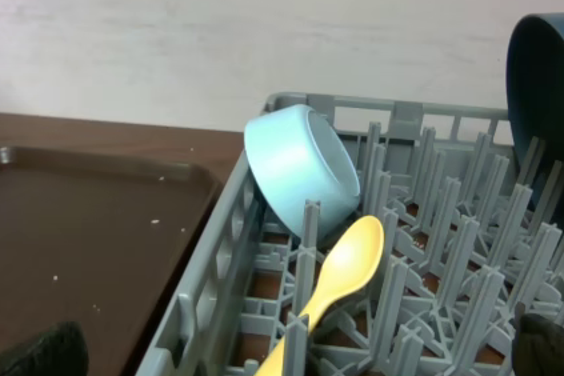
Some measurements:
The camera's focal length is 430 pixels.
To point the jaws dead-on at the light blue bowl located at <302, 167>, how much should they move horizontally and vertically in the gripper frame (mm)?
7 mm right, 41 mm down.
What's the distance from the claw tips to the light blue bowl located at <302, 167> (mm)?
~229 mm.
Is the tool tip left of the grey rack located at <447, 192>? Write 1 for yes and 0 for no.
1
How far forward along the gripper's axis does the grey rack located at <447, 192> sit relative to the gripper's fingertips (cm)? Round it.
~23 cm.
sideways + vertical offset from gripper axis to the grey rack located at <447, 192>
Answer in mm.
120 mm right, 65 mm down.
